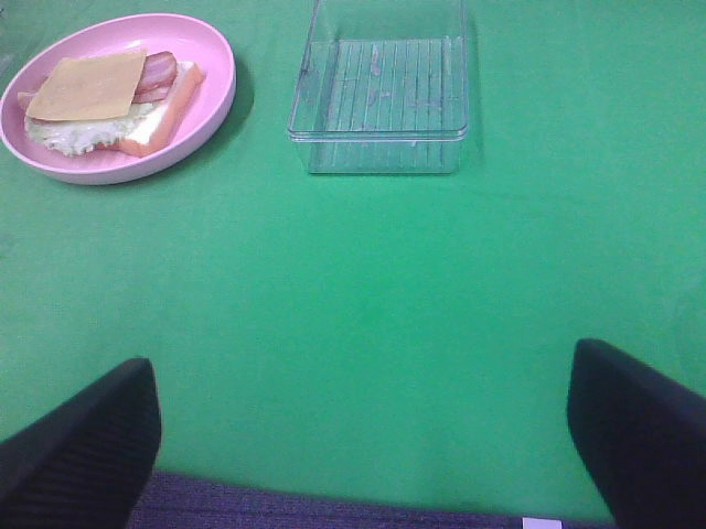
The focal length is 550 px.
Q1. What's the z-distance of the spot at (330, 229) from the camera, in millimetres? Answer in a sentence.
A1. The depth of the spot at (330, 229) is 404 millimeters.

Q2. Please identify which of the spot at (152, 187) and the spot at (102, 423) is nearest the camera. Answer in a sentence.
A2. Comparing the spot at (152, 187) with the spot at (102, 423), the nearer to the camera is the spot at (102, 423).

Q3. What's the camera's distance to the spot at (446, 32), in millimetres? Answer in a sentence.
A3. The spot at (446, 32) sits 516 millimeters from the camera.

